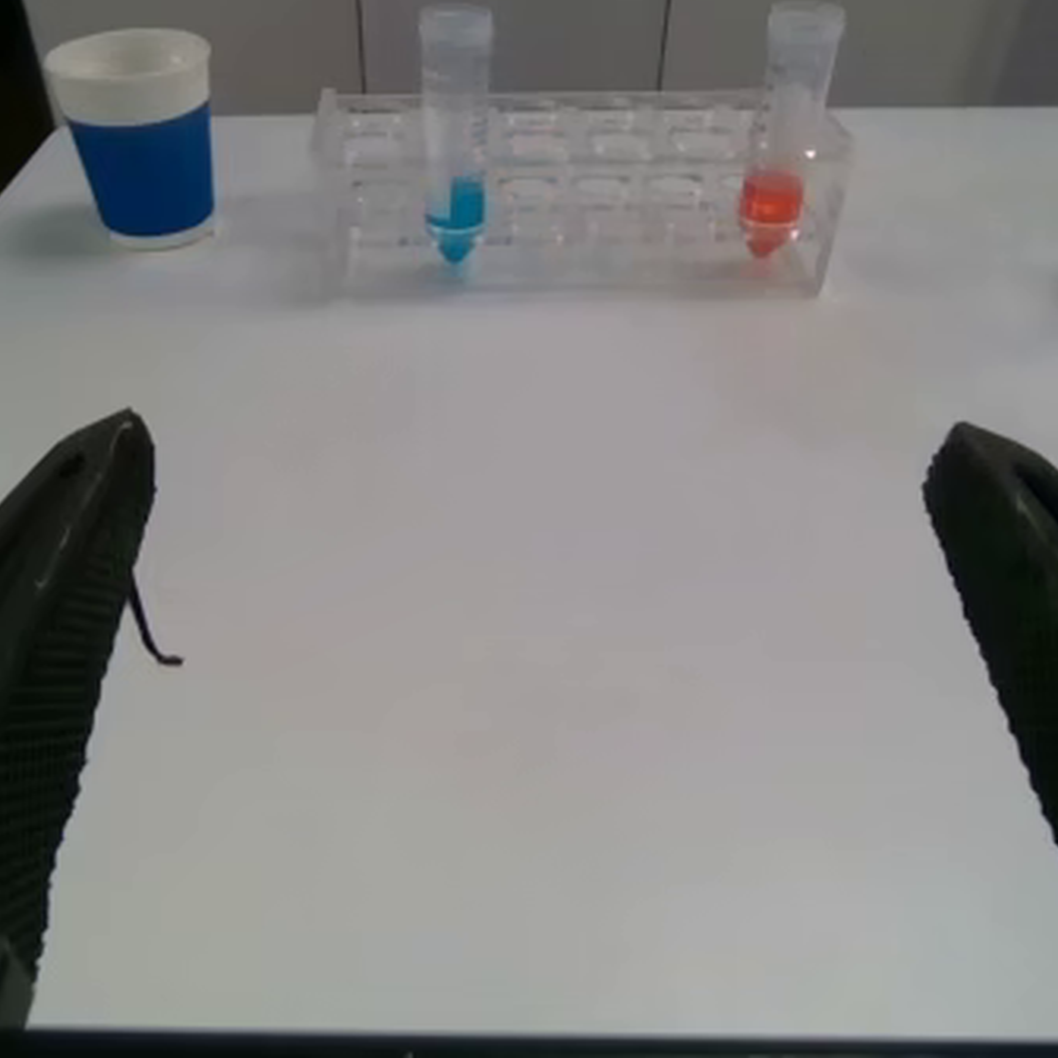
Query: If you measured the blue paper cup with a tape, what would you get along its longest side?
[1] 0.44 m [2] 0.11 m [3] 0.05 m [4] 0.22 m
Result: 2
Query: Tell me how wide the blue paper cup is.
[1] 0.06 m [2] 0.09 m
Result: 1
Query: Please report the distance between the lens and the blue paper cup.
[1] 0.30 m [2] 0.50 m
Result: 2
